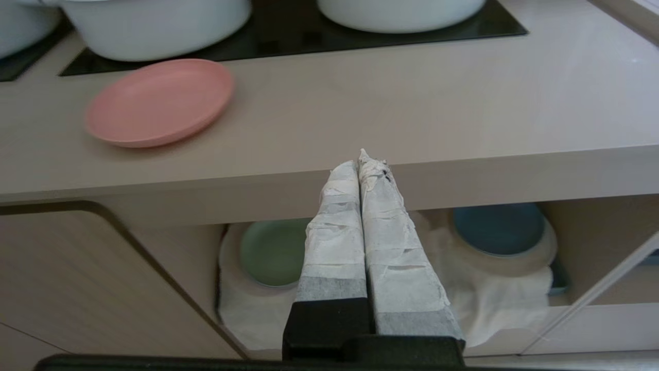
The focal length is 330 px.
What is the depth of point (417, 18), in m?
0.514
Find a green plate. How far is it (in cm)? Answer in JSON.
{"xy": [271, 253], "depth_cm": 76.2}
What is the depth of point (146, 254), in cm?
48.6
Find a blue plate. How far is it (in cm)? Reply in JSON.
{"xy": [497, 229], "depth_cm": 74.1}
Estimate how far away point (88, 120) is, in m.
0.414
